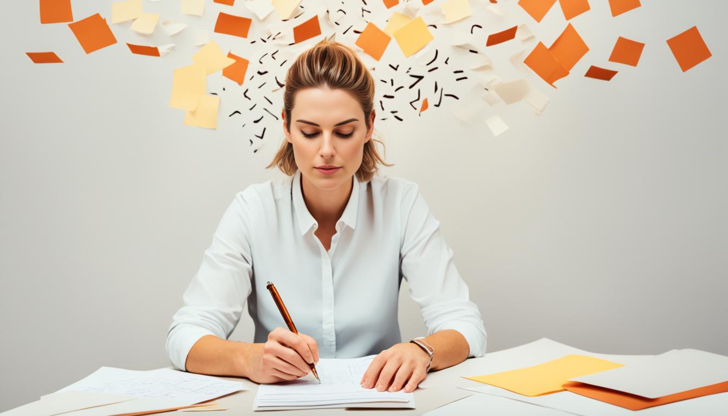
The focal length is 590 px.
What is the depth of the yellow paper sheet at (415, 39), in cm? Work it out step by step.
Edge pixels: (398, 46), (427, 27)
Actual size ≈ 10.1 cm
Size in pixels = √((427 - 398)² + (46 - 27)²) = 35 px
Distance from the camera = focal length × actual size / size in pixels = 590 × 10.1 / 35 = 170.3 cm
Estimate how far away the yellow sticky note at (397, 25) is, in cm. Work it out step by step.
Edge pixels: (385, 32), (406, 15)
Actual size ≈ 7.9 cm
Size in pixels = √((406 - 385)² + (32 - 15)²) = 27 px
Distance from the camera = focal length × actual size / size in pixels = 590 × 7.9 / 27 = 172.6 cm
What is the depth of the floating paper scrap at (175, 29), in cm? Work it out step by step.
Edge pixels: (161, 23), (187, 26)
Actual size ≈ 7.7 cm
Size in pixels = √((187 - 161)² + (26 - 23)²) = 26 px
Distance from the camera = focal length × actual size / size in pixels = 590 × 7.7 / 26 = 174.7 cm
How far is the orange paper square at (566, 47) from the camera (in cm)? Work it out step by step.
Edge pixels: (580, 35), (556, 60)
Actual size ≈ 9.8 cm
Size in pixels = √((580 - 556)² + (60 - 35)²) = 35 px
Distance from the camera = focal length × actual size / size in pixels = 590 × 9.8 / 35 = 165.2 cm
